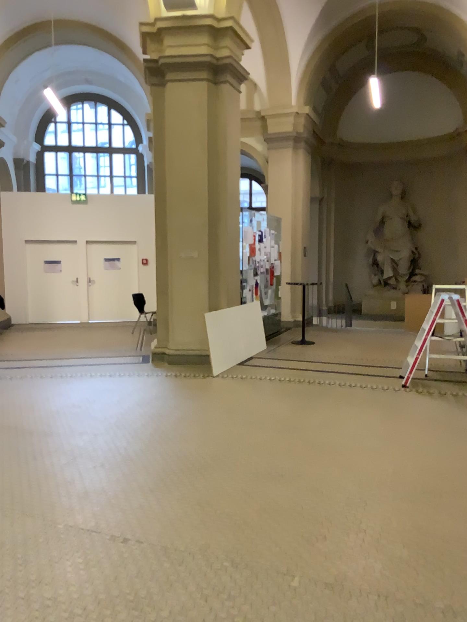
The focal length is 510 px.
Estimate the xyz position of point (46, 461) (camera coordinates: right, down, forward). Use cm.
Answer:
(-139, 113, 380)

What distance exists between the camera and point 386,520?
2961mm

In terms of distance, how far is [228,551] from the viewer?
2646 millimetres

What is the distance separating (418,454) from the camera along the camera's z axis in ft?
12.9

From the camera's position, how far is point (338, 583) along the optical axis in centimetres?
240

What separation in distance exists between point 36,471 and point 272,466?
5.50 feet

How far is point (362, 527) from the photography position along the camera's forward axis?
2.88 meters

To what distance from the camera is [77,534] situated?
281cm

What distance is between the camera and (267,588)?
2369 millimetres

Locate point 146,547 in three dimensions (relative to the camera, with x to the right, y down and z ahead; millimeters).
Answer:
(-463, 1244, 2689)

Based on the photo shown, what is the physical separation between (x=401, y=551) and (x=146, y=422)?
2.62 metres

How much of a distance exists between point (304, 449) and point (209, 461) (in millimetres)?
776

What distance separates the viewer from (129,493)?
3.30 m

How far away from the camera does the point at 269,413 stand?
16.3 feet

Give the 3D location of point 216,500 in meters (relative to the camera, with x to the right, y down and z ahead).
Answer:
(-0.11, 1.19, 3.19)
